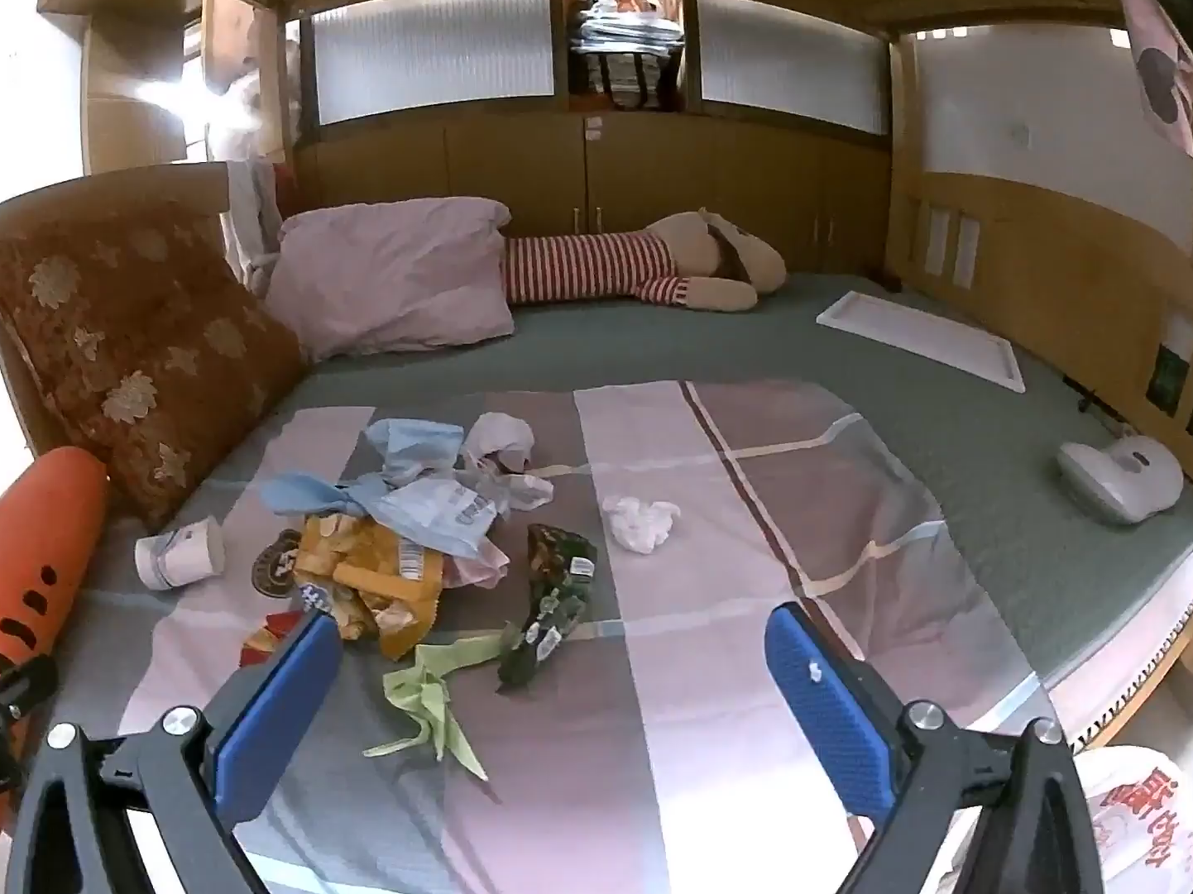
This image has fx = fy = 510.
The photo places the white tissue seen at (639, 521) at a depth of 16.4 inches.
distance from the white tissue seen at (639, 521) to the paper cup seen at (178, 562) is roughly 16.3 inches
To grasp the white tissue seen at (639, 521), the gripper must open about 2.2 inches.
When the pink pillow seen at (397, 277) and the dark green wrapper seen at (554, 599) are compared by distance to the camera, the closer is the dark green wrapper.
